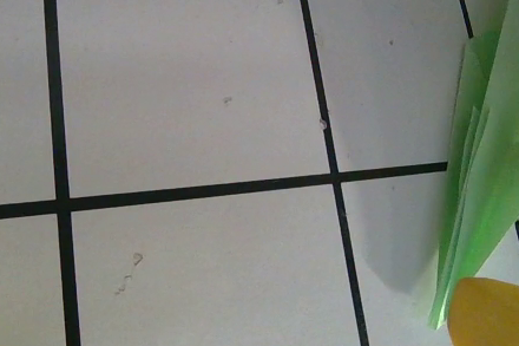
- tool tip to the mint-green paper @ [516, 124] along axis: 5.2 inches
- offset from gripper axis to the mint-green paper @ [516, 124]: 5.7 inches to the right, 0.9 inches down
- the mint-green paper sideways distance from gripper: 5.7 inches to the right
